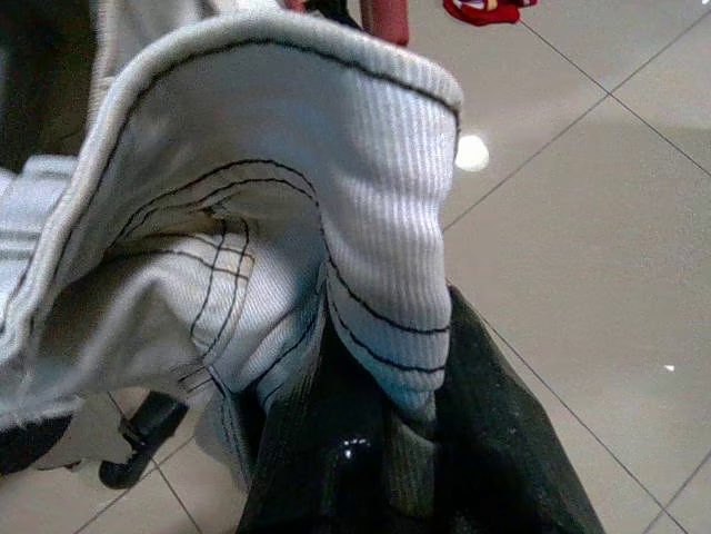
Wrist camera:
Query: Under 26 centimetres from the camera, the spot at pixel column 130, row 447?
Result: no
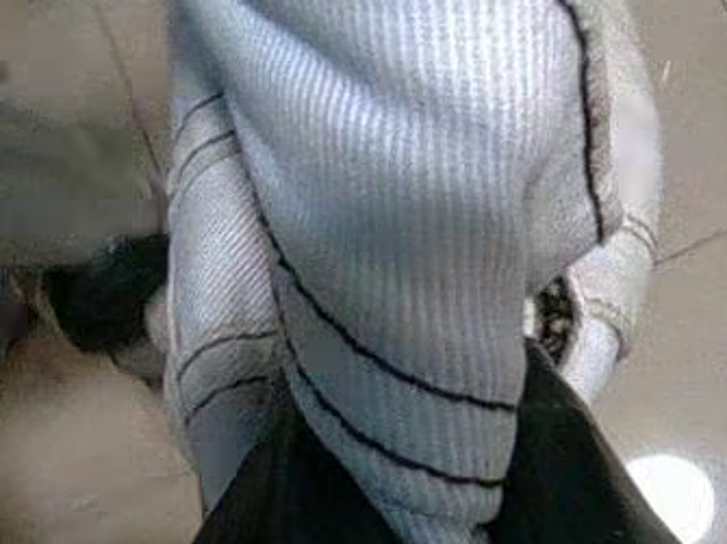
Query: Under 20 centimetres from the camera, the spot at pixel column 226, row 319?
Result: yes
